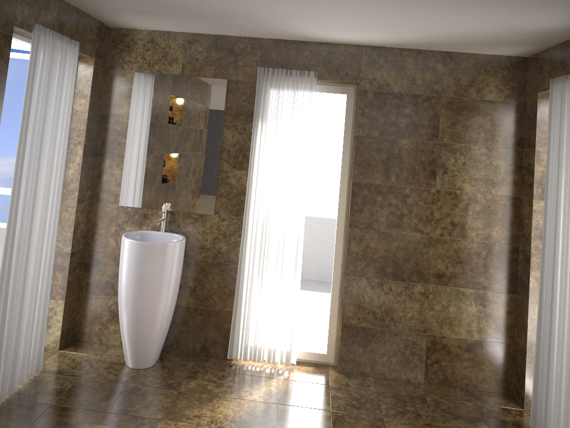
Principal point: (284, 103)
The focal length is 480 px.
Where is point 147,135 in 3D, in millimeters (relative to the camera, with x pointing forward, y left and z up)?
(3861, 1101, -260)

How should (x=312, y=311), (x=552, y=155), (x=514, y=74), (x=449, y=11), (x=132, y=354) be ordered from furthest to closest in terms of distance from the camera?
1. (x=312, y=311)
2. (x=514, y=74)
3. (x=132, y=354)
4. (x=552, y=155)
5. (x=449, y=11)

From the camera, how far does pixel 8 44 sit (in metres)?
2.72

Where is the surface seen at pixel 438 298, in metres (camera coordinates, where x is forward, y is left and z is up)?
(3.60, -1.15, -1.46)

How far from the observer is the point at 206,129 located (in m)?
3.83

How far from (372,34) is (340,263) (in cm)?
178

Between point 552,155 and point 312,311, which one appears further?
point 312,311

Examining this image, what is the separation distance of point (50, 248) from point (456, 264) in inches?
114

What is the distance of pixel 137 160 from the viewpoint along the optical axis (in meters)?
3.85

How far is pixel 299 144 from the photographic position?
3745mm

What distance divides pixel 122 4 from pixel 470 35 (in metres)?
2.35

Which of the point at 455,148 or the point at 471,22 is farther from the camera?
the point at 455,148

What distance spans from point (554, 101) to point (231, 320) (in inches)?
110

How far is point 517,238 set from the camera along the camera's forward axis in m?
3.60

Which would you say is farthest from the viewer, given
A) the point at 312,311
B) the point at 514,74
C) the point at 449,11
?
the point at 312,311

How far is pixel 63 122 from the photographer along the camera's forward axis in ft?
10.8

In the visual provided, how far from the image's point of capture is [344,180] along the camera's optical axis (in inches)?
151

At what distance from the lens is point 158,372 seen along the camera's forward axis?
3.37 metres

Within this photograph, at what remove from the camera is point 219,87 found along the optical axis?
3.86m

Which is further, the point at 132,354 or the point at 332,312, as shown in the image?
the point at 332,312

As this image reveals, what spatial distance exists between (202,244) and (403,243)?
5.09ft

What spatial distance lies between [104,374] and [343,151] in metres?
2.31

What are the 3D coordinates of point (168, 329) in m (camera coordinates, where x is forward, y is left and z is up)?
(3.72, 0.90, -1.75)
